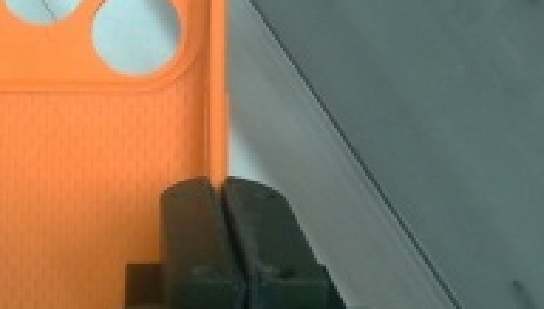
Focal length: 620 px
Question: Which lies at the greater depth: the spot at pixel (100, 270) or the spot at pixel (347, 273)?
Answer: The spot at pixel (347, 273).

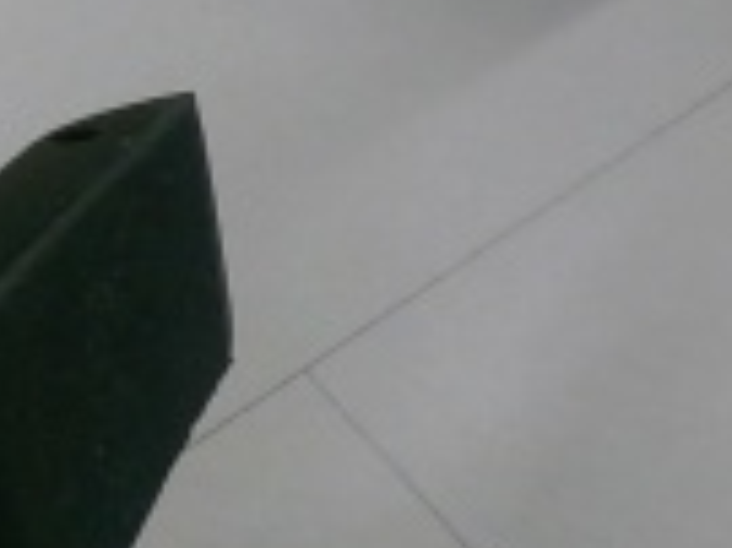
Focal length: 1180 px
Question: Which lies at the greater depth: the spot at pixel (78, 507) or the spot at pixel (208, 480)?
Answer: The spot at pixel (208, 480).

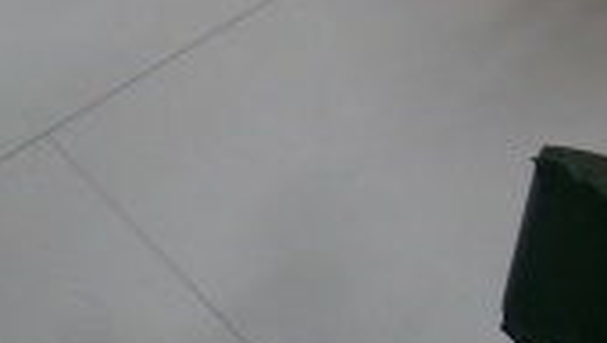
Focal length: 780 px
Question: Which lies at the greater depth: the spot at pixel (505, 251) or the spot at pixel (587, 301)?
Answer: The spot at pixel (505, 251).

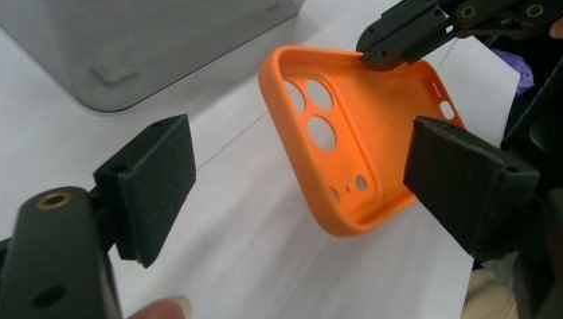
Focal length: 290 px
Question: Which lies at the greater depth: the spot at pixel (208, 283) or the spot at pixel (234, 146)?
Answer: The spot at pixel (234, 146).

